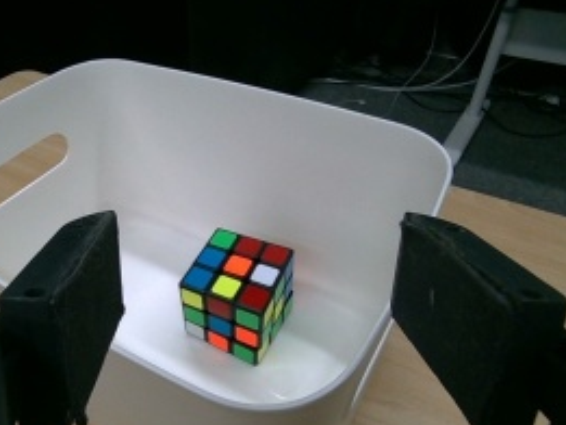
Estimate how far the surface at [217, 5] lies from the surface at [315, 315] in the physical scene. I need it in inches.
52.1 inches

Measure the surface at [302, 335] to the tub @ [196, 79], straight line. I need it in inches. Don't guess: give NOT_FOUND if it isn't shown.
7.4 inches

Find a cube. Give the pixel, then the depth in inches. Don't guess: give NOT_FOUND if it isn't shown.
[239, 295], 11.0 inches

